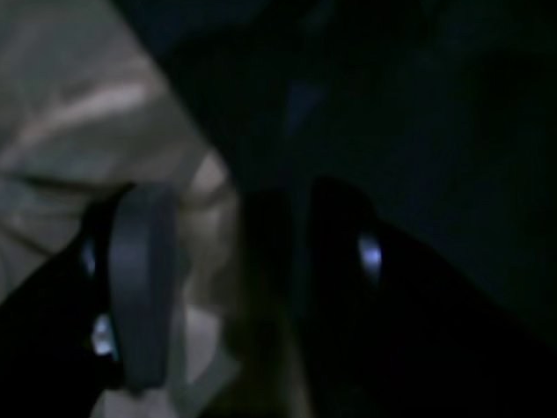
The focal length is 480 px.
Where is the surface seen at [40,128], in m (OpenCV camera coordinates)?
(-0.054, -0.019, 0.107)

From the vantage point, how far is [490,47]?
0.332 ft

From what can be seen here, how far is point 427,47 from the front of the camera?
0.101 m

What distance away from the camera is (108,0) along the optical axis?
101mm

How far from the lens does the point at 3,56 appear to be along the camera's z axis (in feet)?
0.337

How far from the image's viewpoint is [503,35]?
10.1 centimetres

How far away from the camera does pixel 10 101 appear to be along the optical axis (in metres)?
0.105

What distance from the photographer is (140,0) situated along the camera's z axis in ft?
0.330

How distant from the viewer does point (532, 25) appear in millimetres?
101

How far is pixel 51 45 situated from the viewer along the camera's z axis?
0.338 feet
